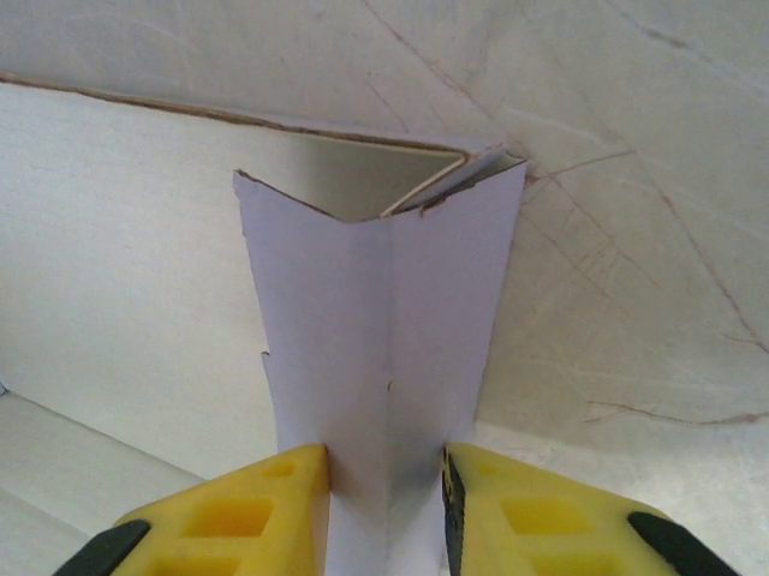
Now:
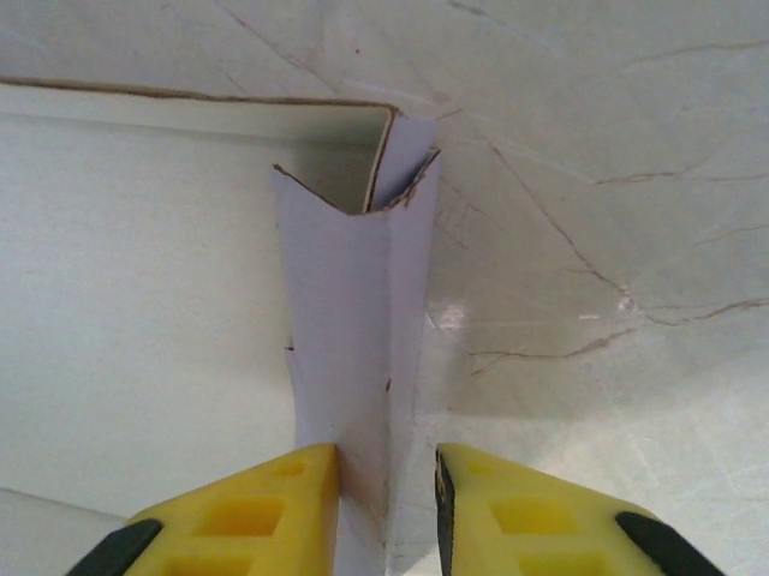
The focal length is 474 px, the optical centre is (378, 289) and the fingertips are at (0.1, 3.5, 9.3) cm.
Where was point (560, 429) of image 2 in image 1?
[676, 494]
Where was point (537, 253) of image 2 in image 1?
[692, 314]
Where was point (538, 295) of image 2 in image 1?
[683, 357]
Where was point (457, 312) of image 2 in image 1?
[581, 358]
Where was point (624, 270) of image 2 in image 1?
out of view
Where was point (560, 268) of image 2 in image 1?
[717, 333]
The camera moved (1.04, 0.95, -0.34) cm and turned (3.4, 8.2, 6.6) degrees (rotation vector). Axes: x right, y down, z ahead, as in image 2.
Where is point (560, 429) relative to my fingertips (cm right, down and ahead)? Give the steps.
Match in image 1: (676, 494)
Lens distortion: small
Corrected for the turn = (676, 494) rotated by (-3.4, -8.2, -6.6) degrees = (616, 480)
Disparity in x = 616 - 560 = 56 px
Pixels from centre = 616 - 378 = 238 px
Depth = (focal length * move right - pixels from centre * move ahead) / disparity = (474 * 1.04 - 238 * (-0.34)) / 56 = (492.96 - (-80.92)) / 56 = 573.88 / 56 = 10.2 cm
Right of the camera = (x - centre x) * depth / focal length = (560 - 378) * 10.2 / 474 = 3.9 cm
Down from the camera = (y - centre y) * depth / focal length = (429 - 289) * 10.2 / 474 = 3.0 cm
Offset = (right, down, depth) - fingertips = (3.9, 3.0, 10.2) - (0.1, 3.5, 9.3) = (3.8, -0.5, 0.9) cm
Between the fingers? maybe
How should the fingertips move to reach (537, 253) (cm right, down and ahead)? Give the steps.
Match in image 1: (692, 314)
Lens distortion: small
Corrected for the turn = (692, 314) rotated by (-3.4, -8.2, -6.6) degrees = (605, 309)
Disparity in x = 605 - 537 = 68 px
Pixels from centre = 605 - 378 = 227 px
Depth = (focal length * move right - pixels from centre * move ahead) / disparity = (474 * 1.04 - 227 * (-0.34)) / 68 = (492.96 - (-77.18)) / 68 = 570.14 / 68 = 8.4 cm
Right of the camera = (x - centre x) * depth / focal length = (537 - 378) * 8.4 / 474 = 2.8 cm
Down from the camera = (y - centre y) * depth / focal length = (253 - 289) * 8.4 / 474 = -0.6 cm
Offset = (right, down, depth) - fingertips = (2.8, -0.6, 8.4) - (0.1, 3.5, 9.3) = (2.7, -4.1, -0.9) cm
Between the fingers? no
